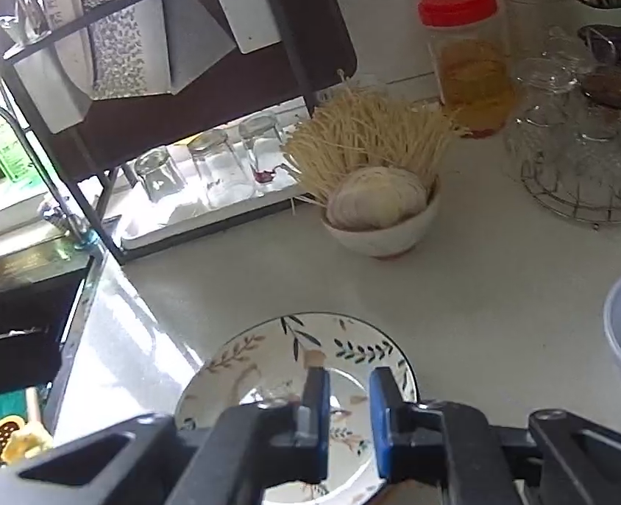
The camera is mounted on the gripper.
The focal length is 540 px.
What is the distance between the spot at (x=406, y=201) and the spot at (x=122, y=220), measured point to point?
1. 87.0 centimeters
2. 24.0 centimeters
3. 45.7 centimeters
3.

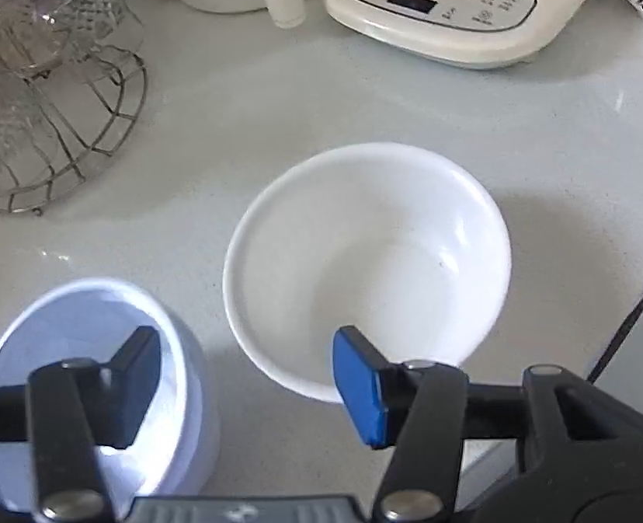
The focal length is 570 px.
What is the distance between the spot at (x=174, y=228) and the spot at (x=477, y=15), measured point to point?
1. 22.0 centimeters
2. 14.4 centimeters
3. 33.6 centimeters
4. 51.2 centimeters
1.

